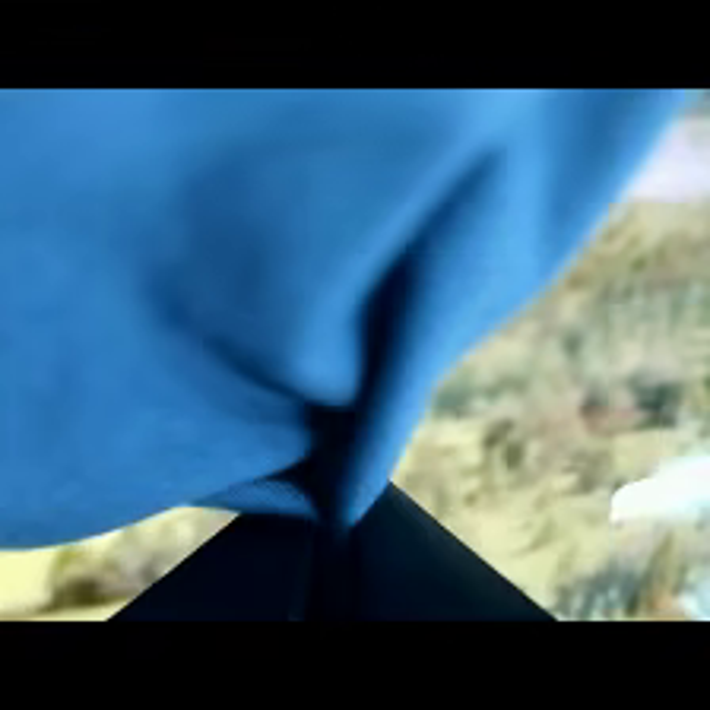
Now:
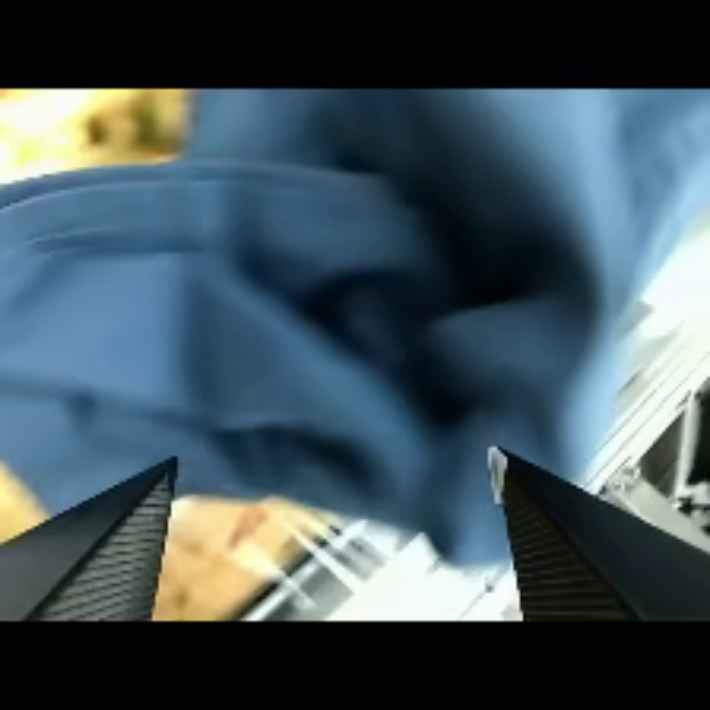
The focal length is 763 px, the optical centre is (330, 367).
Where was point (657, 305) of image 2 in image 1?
out of view
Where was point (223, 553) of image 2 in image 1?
out of view
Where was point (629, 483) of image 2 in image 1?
out of view
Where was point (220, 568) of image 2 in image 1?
out of view
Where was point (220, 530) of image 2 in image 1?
out of view
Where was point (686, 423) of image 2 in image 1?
out of view
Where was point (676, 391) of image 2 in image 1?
out of view
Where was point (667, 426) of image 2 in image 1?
out of view
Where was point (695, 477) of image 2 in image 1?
out of view
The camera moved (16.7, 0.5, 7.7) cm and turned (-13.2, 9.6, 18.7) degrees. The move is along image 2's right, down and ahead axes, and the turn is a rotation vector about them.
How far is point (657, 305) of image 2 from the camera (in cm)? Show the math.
Same point in image 1: out of view, so can't triangulate
Estimated depth ≈ 56.7 cm
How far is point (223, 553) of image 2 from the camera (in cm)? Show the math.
Same point in image 1: out of view, so can't triangulate
Estimated depth ≈ 35.2 cm
